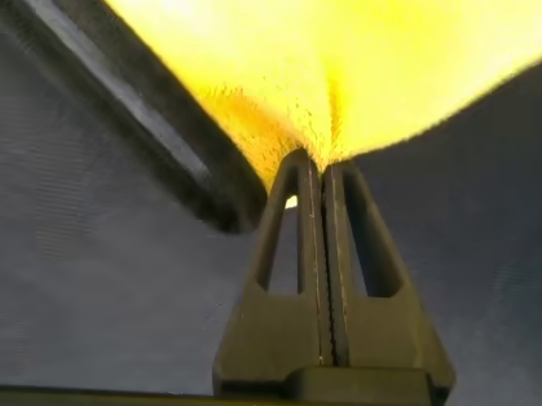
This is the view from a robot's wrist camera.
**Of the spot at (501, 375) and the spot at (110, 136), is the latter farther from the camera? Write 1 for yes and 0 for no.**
0

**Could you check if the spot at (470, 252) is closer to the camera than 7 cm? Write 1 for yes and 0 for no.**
0

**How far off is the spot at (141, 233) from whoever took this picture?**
Estimated at 13.8 cm.

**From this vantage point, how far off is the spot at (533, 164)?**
The camera is 12.9 cm from the spot at (533, 164).

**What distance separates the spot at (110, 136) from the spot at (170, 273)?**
About 5.1 cm apart.

